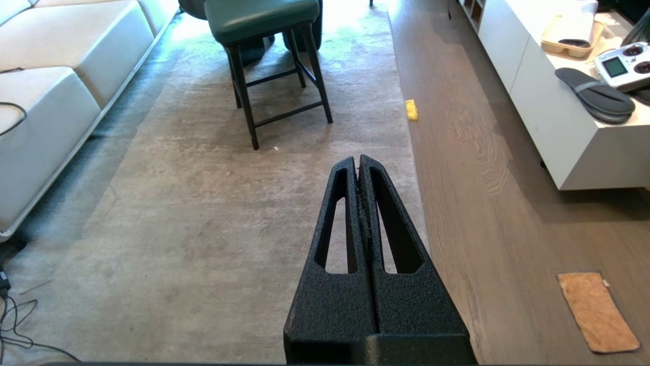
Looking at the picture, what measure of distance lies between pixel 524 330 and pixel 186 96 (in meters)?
1.999

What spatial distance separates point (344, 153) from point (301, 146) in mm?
276

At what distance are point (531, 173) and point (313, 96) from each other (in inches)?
44.60

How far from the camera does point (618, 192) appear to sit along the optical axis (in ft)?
4.350

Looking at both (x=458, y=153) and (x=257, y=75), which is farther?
(x=257, y=75)

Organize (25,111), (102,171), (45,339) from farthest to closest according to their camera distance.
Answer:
(102,171) > (25,111) > (45,339)

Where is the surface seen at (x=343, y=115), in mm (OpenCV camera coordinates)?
(92, -345, 1792)

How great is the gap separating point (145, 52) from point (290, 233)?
164.8cm

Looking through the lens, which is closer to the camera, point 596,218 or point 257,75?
point 596,218

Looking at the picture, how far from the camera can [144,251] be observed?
1371mm

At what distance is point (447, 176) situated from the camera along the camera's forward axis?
1461mm

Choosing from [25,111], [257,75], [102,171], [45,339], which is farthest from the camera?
[257,75]

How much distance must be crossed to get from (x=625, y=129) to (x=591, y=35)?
442mm

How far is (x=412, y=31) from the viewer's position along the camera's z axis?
230.1 centimetres

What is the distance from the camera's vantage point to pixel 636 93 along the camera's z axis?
106.9 centimetres

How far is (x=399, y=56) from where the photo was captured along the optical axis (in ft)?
6.957

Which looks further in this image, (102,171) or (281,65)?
(281,65)

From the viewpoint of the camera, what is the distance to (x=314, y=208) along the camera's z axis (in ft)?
4.665

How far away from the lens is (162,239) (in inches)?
55.12

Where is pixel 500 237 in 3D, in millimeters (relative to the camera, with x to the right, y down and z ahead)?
(641, 199, 1252)

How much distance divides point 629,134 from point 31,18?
2.965 meters

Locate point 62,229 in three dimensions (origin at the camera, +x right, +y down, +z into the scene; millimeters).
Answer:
(-1141, 200, 1493)

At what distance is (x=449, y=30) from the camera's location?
228.0 centimetres
